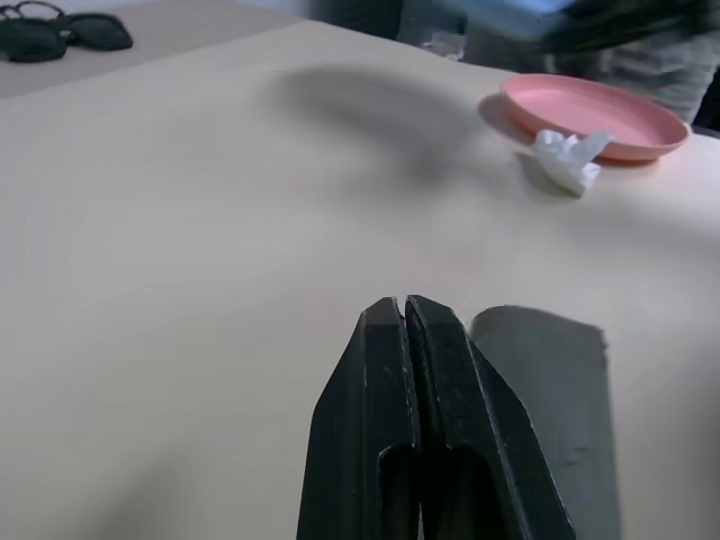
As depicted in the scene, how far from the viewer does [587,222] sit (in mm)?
321

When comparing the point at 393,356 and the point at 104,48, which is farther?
the point at 104,48

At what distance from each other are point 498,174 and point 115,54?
0.423 metres

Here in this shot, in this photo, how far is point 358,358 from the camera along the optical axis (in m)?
0.072

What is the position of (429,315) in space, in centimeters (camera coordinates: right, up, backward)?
(1.3, -0.8, -8.1)

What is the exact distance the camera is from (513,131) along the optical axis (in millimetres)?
442

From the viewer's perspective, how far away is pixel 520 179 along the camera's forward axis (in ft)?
1.177

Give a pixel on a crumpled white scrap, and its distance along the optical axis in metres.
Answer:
(569,158), 0.359 metres

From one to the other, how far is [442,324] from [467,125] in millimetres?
400

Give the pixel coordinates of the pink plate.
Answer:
[595, 111]

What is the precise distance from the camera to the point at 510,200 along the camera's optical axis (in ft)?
1.086

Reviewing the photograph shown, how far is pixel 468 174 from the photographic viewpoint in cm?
35.3

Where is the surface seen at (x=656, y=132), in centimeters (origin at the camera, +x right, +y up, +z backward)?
(31.8, 15.1, -47.3)

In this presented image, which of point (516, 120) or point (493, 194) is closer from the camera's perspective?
point (493, 194)

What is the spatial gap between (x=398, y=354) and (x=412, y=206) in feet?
0.795

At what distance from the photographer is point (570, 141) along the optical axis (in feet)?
1.223

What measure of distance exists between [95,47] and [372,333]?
1.802ft

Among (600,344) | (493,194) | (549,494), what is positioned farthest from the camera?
(493,194)

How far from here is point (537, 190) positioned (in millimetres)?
349
